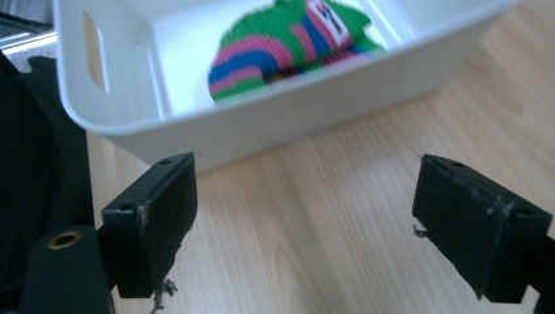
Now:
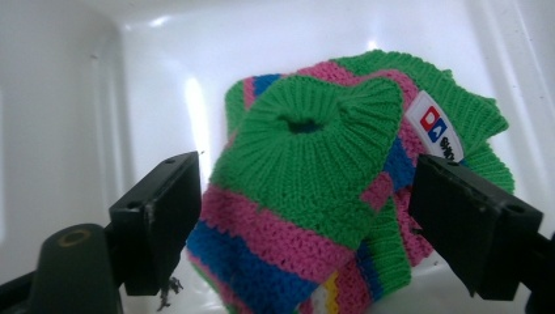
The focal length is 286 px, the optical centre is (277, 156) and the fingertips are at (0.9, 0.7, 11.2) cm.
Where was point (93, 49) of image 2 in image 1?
[137, 37]
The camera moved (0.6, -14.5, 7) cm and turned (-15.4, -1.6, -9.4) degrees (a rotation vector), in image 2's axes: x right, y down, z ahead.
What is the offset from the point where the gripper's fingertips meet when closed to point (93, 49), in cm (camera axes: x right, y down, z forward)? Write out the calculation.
Match in image 1: (137, 37)
Lens distortion: small
Without the rotation = (137, 37) rotated by (15.4, 1.6, 9.4) degrees = (154, -91)
Parallax in y = -91 - 49 = -140 px
Pixels from centre = -91 - 156 = -247 px
Depth = (focal length × move down - pixels from centre × move ahead) / parallax = (286 × (-14.5) - (-247) × 7) / (-140) = (-4147 - (-1729)) / (-140) = -2418 / (-140) = 17.3 cm
Right of the camera = (x - centre x) × depth / focal length = (93 - 277) × 17.3 / 286 = -11.1 cm
Down from the camera = (y - centre y) × depth / focal length = (49 - 156) × 17.3 / 286 = -6.5 cm
Offset = (right, down, depth) - fingertips = (-11.1, -6.5, 17.3) - (0.9, 0.7, 11.2) = (-12.0, -7.2, 6.1) cm
If I closed now, would that point be between the fingertips? no
